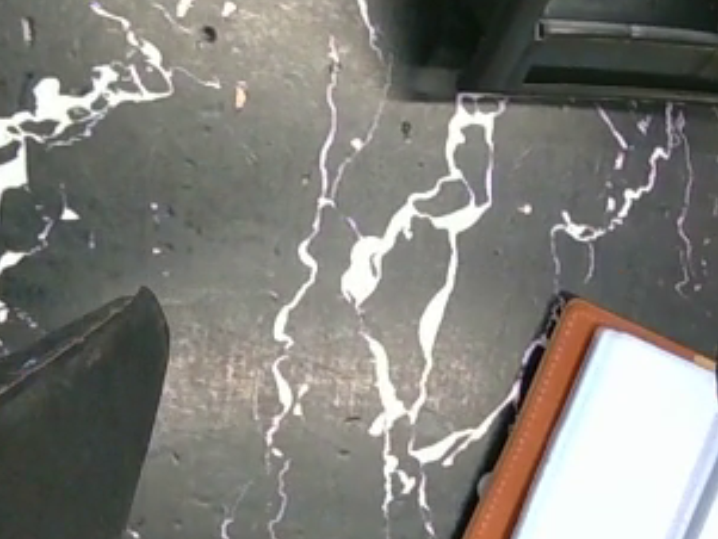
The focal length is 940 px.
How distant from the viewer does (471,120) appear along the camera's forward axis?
0.289m

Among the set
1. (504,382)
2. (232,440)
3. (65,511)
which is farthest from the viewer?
(504,382)

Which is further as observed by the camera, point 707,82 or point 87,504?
point 707,82

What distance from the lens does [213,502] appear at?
0.928 feet

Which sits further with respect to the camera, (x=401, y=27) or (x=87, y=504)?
(x=401, y=27)

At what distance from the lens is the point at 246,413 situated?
28.2 centimetres

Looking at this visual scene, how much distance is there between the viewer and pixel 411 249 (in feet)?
0.950

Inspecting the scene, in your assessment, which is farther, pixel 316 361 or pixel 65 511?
pixel 316 361

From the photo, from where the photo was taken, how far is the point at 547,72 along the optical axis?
253 millimetres

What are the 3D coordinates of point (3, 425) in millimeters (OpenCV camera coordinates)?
(-37, 16, 102)

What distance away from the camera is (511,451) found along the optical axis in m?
0.305

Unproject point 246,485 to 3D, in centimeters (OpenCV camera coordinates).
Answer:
(-3.2, 6.3, 28.5)

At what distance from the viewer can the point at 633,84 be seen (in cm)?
26.6

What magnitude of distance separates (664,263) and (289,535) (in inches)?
6.04

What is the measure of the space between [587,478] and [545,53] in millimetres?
147

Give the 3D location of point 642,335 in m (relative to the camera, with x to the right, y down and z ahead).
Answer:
(0.097, 0.022, 0.315)

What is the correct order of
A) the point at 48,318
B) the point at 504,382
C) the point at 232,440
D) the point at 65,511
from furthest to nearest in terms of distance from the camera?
1. the point at 504,382
2. the point at 232,440
3. the point at 48,318
4. the point at 65,511

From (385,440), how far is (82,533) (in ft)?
0.590

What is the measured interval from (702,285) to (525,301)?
0.071 m

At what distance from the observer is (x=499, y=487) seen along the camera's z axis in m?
0.306

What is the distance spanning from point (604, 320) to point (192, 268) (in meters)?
0.136

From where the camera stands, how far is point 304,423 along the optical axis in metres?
0.288

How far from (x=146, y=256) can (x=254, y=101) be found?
0.172ft
